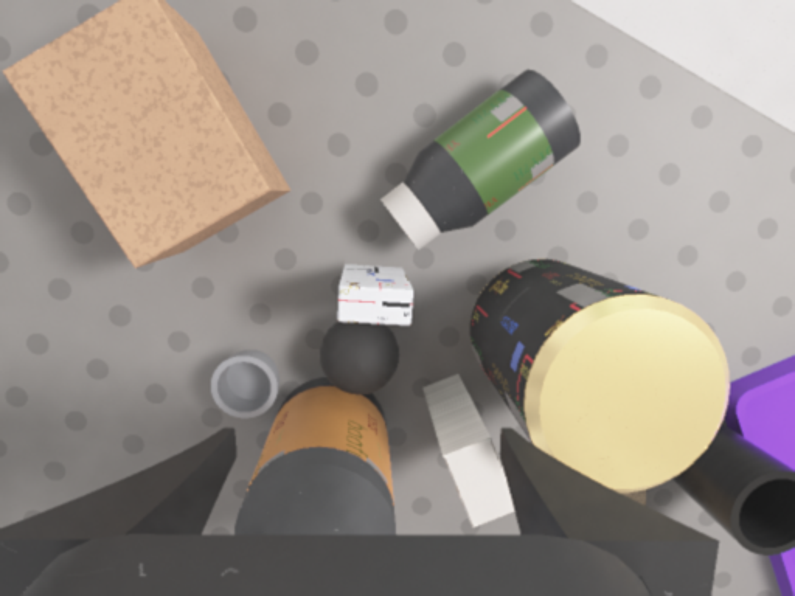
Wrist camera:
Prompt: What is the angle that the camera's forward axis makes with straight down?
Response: 12 degrees

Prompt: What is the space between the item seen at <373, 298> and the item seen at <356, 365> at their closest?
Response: 0.8cm

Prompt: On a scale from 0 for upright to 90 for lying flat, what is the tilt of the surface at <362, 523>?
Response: 33 degrees

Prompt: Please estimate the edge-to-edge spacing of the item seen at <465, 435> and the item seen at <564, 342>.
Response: 1.3cm

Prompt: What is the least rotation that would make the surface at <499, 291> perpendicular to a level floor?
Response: 0 degrees

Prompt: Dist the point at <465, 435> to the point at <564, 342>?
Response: 7.0cm

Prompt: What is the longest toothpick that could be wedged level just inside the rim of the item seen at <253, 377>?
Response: 2.7cm

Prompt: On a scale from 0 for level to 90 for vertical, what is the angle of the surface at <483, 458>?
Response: 0 degrees

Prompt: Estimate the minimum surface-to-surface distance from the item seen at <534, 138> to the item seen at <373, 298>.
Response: 1.3cm

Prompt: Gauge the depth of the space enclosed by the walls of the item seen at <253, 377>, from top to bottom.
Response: 1.4cm

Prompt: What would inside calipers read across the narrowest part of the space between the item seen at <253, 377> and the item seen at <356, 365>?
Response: 2.4cm

